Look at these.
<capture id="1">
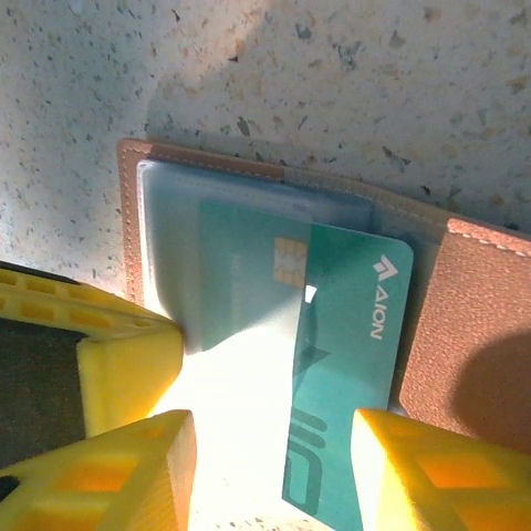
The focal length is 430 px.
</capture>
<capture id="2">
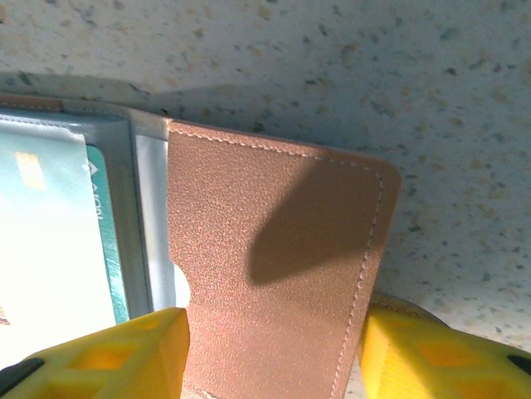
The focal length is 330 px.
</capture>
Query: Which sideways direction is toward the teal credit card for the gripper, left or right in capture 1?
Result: right
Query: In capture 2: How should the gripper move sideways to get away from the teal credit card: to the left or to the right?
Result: right
